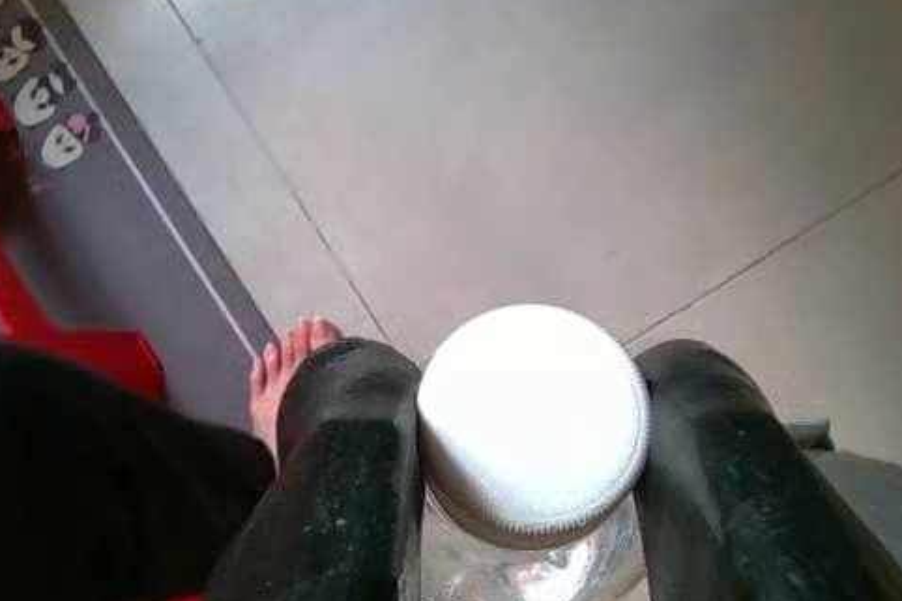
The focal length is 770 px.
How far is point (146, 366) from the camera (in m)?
0.72
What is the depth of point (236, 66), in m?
0.70
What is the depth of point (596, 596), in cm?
12.0
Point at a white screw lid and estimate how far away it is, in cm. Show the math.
Position in the image: (530, 397)
Edge pixels: (533, 306), (533, 547)
Span in pixels = 547 - 306 = 241 px
Actual span: about 2.8 cm
Distance from the camera = focal length * actual span / span in pixels = 770 * 2.8 / 241 = 8.9 cm
